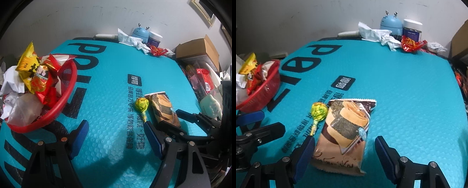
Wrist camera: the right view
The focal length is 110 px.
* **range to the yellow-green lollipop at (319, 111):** 5.7 inches
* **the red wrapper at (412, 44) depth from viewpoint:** 10.6 inches
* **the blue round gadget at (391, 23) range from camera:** 11.8 inches
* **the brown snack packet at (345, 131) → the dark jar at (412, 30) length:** 14.9 inches
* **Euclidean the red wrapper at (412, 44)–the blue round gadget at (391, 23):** 4.1 inches
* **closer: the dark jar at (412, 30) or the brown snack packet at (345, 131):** the brown snack packet
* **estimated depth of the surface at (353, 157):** 3.8 inches
